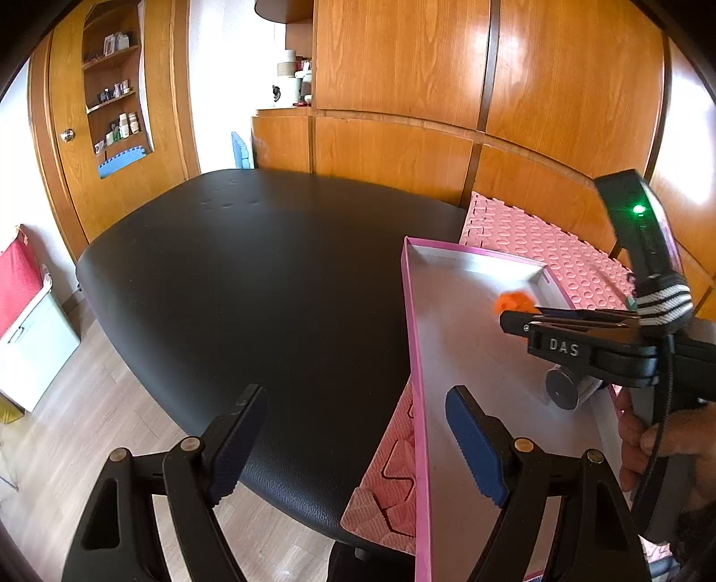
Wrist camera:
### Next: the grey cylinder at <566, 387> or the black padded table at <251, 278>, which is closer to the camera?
the grey cylinder

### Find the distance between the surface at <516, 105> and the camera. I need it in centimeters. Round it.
34 centimeters

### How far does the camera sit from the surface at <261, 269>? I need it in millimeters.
331 millimeters

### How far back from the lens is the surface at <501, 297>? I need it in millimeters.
230 millimeters

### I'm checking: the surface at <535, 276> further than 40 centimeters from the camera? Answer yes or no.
no

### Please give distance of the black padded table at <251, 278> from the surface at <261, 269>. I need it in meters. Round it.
0.02 meters

